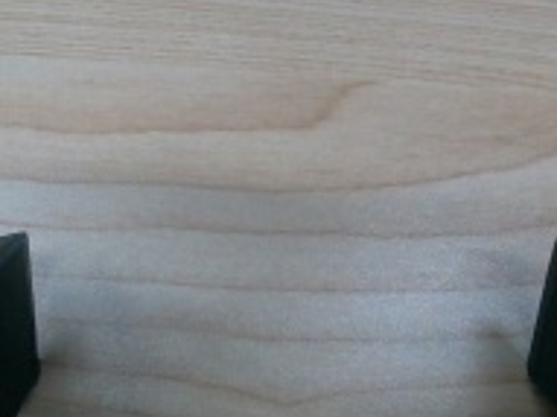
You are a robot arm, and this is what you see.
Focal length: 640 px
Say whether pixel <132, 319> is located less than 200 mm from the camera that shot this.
yep
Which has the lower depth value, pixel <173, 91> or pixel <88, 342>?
pixel <88, 342>
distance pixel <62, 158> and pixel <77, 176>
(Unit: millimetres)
around 5 mm
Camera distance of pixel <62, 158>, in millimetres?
around 124 mm
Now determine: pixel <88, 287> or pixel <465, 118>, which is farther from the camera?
pixel <465, 118>
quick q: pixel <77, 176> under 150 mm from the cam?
yep
